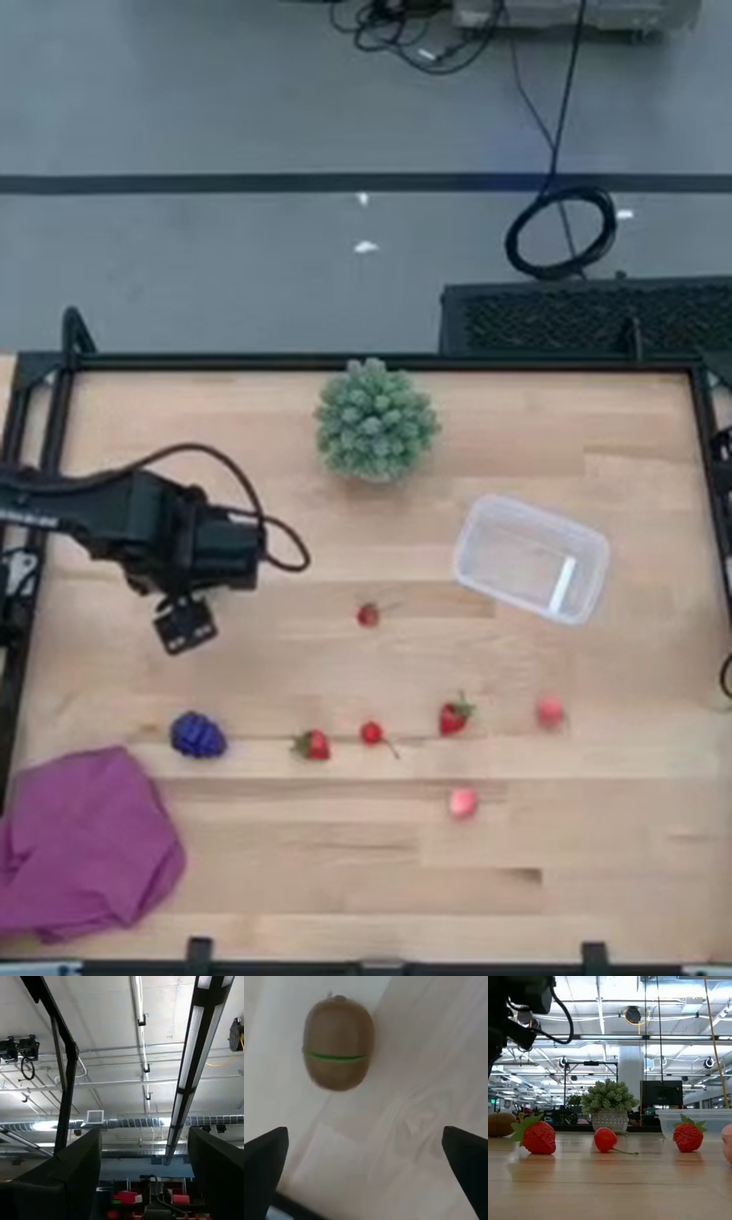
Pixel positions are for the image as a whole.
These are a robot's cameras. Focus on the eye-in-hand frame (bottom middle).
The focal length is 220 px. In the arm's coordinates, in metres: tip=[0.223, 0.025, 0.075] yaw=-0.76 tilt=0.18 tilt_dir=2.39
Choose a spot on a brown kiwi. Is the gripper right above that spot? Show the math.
Brown kiwi: pixel (339, 1042)
Where the gripper would land: (377, 1087)
Offset right in the image ≈ -0.023 m
Offset up in the image ≈ 0.043 m
Image right, in the arm's axes = (cos(yaw), sin(yaw)) = (cos(-0.76), sin(-0.76)) = (0.725, -0.689)
Image up, in the arm's axes = (-sin(yaw), cos(yaw)) = (0.689, 0.725)
Move = offset right × image right + offset up × image up = -0.023 × (0.725, -0.689) + 0.043 × (0.689, 0.725) = (0.013, 0.047) m
Target = tip + move = (0.223, 0.025) + (0.013, 0.047) = (0.236, 0.072) m
Distance to move = √(0.013² + 0.047²) = 0.049 m
Lined up (within 0.02 m)? 0.049 ≥ 0.02, so no
